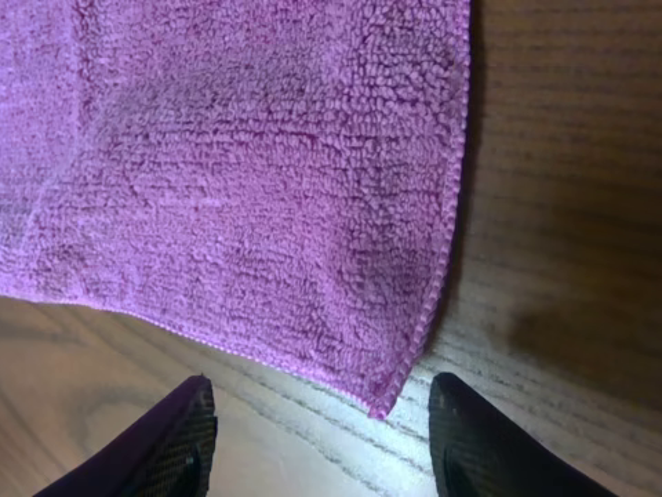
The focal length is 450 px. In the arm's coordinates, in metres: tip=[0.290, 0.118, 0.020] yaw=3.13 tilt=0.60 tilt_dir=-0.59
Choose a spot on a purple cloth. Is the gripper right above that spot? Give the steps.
Purple cloth: pixel (179, 164)
Where the gripper would land: (368, 367)
Gap right in the picture ≈ -0.057 m
Gap up in the picture ≈ 0.054 m
Picture right, in the arm's axes = (cos(yaw), sin(yaw)) = (cos(3.13), sin(3.13)) = (-1.000, 0.012)
Picture up, in the arm's axes = (-sin(yaw), cos(yaw)) = (-0.012, -1.000)
Move = gap right × picture right + gap up × picture up = -0.057 × (-1.000, 0.012) + 0.054 × (-0.012, -1.000) = (0.056, -0.055) m
Target = tip + move = (0.290, 0.118) + (0.056, -0.055) = (0.346, 0.063) m
Length of the move = √(0.056² + (-0.055)²) = 0.078 m
Lined up (within 0.02 m)? 0.078 ≥ 0.02, so no
